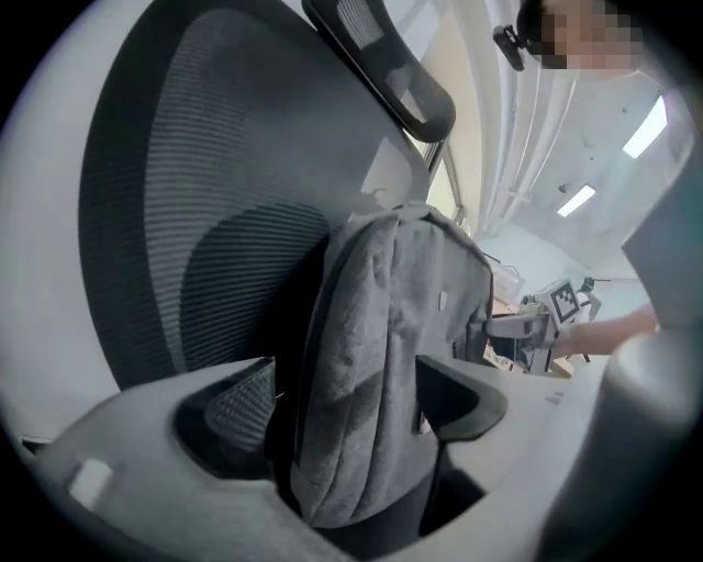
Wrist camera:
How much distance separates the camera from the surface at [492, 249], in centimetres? Roughly 338.5 centimetres from the viewpoint.
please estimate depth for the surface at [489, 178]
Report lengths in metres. The camera is 1.461 metres from the surface at [489, 178].
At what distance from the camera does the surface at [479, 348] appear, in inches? That's 8.5 inches.
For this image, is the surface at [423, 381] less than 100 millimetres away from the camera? yes
